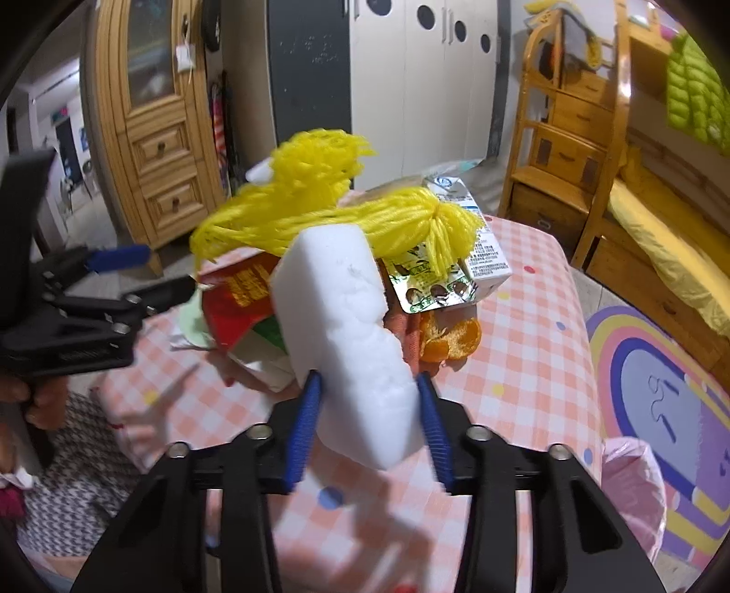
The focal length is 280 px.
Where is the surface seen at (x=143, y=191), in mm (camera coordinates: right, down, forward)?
(-856, -450, 737)

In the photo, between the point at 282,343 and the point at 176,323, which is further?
the point at 176,323

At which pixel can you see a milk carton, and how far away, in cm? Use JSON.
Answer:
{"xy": [489, 259], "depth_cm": 18.7}

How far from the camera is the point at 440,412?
9.0 centimetres

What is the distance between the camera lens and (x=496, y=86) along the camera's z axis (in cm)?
157.1

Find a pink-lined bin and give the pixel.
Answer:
(633, 483)

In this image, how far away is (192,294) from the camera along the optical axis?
0.152 m

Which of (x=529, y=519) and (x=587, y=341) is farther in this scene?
(x=587, y=341)

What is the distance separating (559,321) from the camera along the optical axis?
233mm

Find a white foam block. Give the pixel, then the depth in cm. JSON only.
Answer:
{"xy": [352, 328], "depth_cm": 10.3}

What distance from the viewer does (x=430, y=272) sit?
0.173 metres

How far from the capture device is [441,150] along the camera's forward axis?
159.7 centimetres

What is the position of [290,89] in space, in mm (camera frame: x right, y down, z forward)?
(-293, -828, 786)

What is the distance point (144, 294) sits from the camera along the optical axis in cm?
11.6

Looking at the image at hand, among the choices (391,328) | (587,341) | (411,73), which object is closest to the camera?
(391,328)

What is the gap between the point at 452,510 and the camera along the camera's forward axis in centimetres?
12.7

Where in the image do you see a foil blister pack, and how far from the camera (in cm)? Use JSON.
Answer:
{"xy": [430, 283], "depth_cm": 17.1}

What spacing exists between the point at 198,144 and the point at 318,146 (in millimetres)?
1088

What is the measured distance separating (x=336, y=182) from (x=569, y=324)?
0.823ft

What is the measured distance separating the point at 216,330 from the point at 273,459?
13.5 cm

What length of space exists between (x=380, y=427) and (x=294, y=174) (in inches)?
5.08
